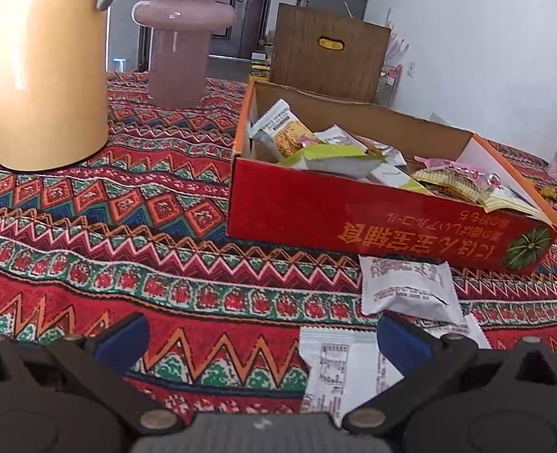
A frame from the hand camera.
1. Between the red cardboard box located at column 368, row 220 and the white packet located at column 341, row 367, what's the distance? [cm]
11.8 centimetres
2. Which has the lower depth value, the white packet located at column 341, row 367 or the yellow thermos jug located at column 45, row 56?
the white packet
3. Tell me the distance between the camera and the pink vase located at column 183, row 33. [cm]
42.7 centimetres
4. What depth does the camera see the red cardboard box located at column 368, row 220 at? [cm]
26.2 centimetres
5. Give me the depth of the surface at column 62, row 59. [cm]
25.5 centimetres
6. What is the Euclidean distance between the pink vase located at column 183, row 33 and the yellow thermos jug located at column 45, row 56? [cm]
23.1 centimetres
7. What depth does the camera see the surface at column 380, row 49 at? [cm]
109.2 centimetres
